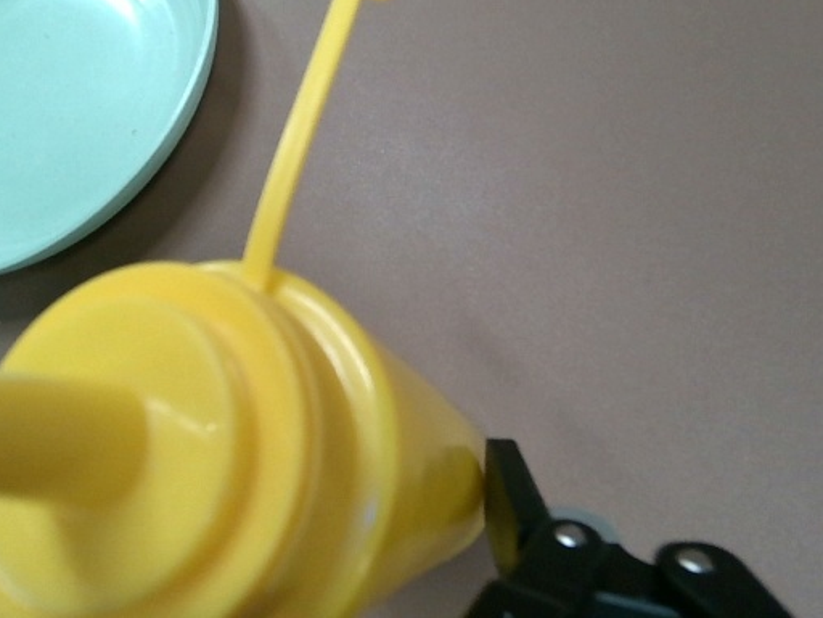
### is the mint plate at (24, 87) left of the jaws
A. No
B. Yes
B. Yes

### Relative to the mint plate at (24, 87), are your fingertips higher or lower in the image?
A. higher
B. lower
B. lower

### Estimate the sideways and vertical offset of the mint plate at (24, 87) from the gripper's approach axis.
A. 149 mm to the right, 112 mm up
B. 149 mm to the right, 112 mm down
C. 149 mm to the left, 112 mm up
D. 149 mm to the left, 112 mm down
C. 149 mm to the left, 112 mm up

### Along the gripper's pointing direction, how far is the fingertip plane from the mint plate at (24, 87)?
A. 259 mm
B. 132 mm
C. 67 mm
B. 132 mm

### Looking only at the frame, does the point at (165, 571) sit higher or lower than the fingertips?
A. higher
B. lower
B. lower

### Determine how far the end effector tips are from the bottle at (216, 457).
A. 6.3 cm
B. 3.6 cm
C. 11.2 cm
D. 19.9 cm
C. 11.2 cm

